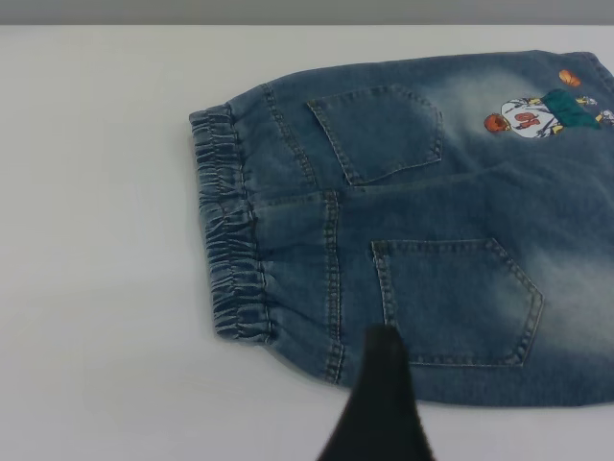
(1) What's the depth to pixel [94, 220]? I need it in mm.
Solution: 510mm or so.
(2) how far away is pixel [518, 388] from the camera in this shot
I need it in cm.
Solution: It's 44.5cm away.
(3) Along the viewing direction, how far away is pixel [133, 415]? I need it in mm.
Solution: I'd estimate 421mm.
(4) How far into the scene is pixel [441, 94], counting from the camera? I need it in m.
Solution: 0.615m or so.
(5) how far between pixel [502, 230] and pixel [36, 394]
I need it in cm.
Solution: Around 38.8cm, point to point.
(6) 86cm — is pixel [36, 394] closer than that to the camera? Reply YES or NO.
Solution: YES
